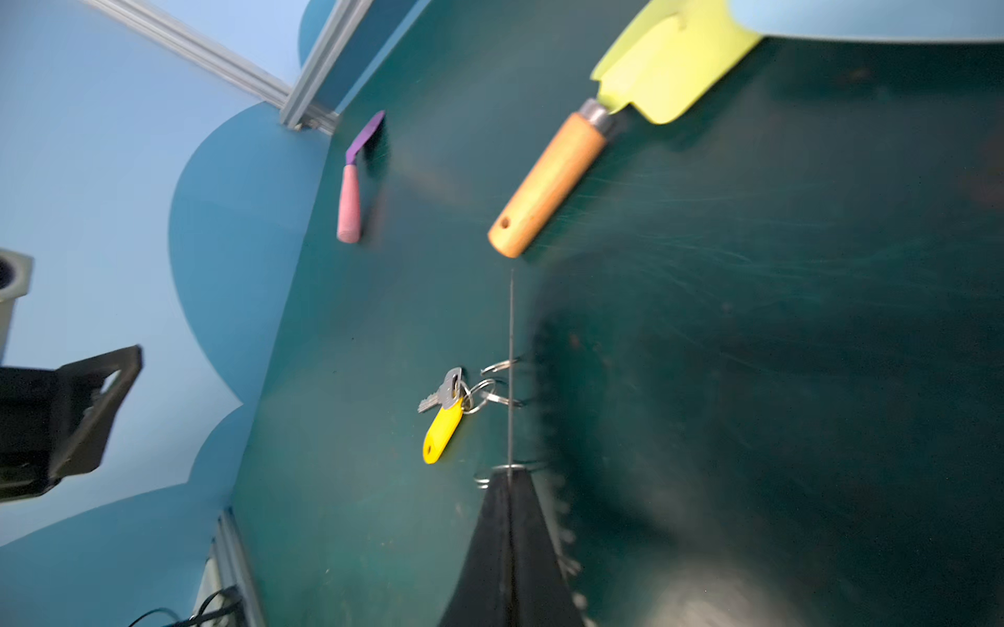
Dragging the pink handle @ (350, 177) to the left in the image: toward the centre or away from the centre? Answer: Away from the centre
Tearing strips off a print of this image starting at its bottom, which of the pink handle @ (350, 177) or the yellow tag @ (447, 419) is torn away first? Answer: The yellow tag
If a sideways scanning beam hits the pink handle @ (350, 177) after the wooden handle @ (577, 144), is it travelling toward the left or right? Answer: Left
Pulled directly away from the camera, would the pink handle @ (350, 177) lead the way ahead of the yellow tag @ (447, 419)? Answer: Yes
